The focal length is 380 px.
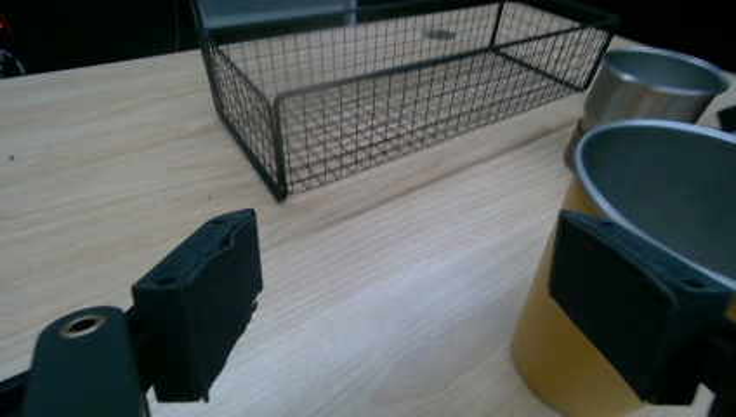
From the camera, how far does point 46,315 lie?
196 millimetres

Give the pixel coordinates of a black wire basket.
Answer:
[278, 131]

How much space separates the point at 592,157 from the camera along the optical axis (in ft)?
0.475

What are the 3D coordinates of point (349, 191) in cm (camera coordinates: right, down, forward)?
(-1.4, -1.2, 27.9)

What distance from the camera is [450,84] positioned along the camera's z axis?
0.420 m

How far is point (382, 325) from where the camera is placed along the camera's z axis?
202mm

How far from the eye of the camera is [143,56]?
1.457m

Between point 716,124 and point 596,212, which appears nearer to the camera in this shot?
point 596,212

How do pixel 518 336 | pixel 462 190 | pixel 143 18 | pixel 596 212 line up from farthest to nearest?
1. pixel 143 18
2. pixel 462 190
3. pixel 518 336
4. pixel 596 212

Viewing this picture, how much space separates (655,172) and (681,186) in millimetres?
11

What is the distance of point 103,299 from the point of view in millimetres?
204

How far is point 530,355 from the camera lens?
0.171m

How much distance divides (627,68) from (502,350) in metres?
0.252

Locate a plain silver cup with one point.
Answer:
(655, 82)

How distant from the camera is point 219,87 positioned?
0.330m

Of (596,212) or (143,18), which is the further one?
(143,18)

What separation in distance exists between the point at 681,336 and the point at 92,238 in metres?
0.284

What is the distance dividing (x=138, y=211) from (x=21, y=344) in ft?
0.318

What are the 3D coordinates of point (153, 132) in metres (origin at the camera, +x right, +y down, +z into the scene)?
(-0.185, -0.066, 0.323)
